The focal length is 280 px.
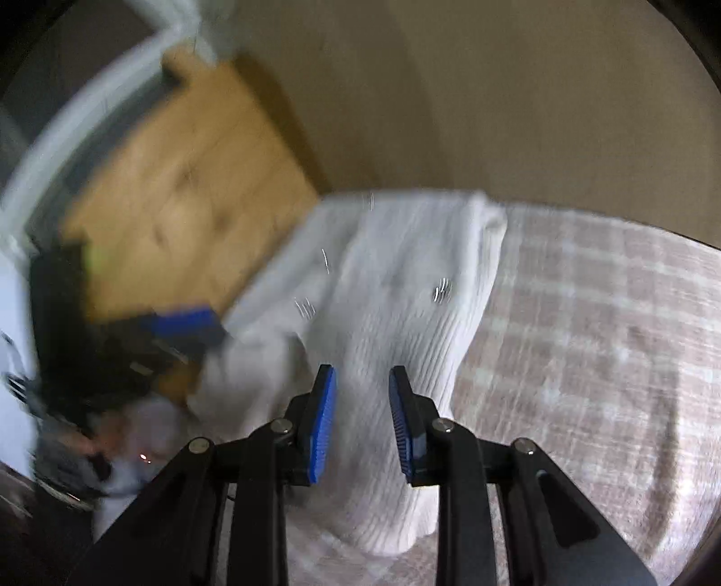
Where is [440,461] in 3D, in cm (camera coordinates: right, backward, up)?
(2.2, -6.6, -4.5)

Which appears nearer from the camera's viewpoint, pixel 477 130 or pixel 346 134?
pixel 477 130

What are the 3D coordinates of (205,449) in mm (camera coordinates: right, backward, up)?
(-45, -62, -43)

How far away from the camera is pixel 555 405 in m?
0.142

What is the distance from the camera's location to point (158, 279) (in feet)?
0.881

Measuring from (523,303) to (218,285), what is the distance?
0.338 metres

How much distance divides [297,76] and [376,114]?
0.112 meters

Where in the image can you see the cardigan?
[397, 298]

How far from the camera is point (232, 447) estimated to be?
0.070m

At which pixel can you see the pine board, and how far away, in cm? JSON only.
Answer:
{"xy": [189, 199], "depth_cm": 27.6}

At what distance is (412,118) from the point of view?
22.3 centimetres

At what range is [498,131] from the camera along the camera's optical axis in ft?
0.611

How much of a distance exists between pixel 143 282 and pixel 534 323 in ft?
1.310

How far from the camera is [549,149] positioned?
0.168 metres

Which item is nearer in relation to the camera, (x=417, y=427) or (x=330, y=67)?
(x=417, y=427)

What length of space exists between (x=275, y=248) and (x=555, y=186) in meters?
0.341

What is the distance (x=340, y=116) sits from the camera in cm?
26.3

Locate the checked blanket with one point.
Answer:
(586,343)

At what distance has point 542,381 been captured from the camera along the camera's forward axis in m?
0.155

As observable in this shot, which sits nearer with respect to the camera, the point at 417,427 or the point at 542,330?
the point at 417,427
